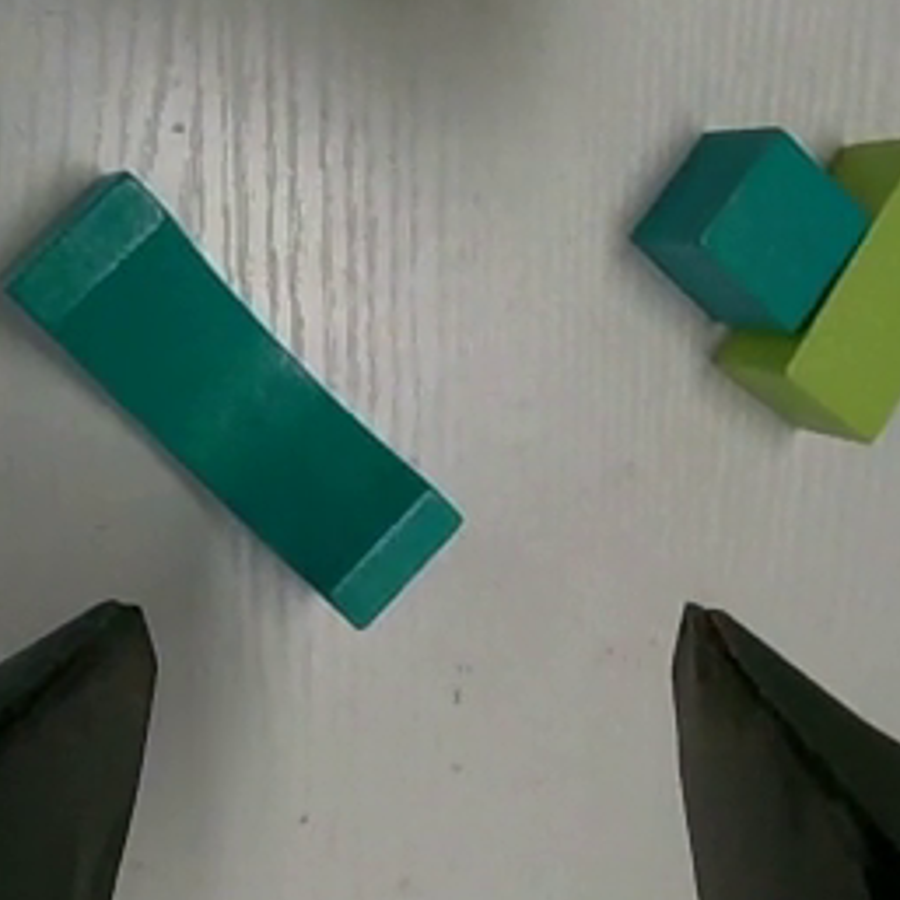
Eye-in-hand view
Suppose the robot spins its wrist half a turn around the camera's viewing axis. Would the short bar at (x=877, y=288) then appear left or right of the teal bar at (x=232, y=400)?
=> left
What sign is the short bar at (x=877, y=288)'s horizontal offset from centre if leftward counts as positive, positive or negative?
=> negative
